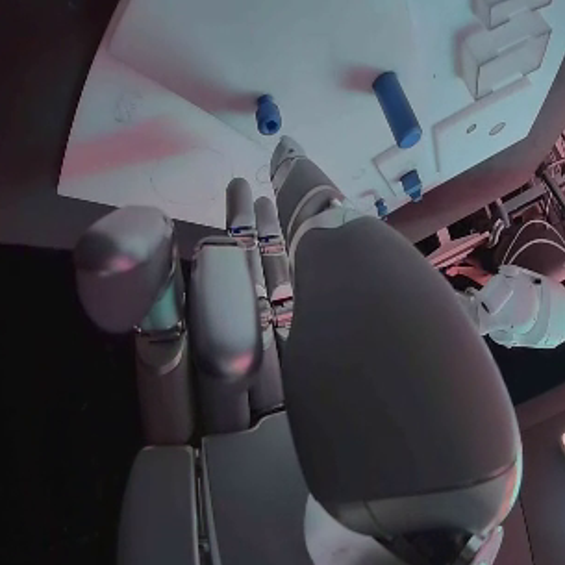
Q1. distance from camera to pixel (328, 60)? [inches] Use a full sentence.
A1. The camera is separated from pixel (328, 60) by 5 in.

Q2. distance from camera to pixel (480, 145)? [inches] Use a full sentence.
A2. The camera is separated from pixel (480, 145) by 9 in.

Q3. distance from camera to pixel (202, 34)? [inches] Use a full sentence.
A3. The camera is separated from pixel (202, 34) by 3 in.

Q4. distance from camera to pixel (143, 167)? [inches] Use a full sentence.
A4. The camera is separated from pixel (143, 167) by 6 in.

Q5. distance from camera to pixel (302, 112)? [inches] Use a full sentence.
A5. The camera is separated from pixel (302, 112) by 6 in.

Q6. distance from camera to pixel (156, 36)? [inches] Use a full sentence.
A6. The camera is separated from pixel (156, 36) by 3 in.

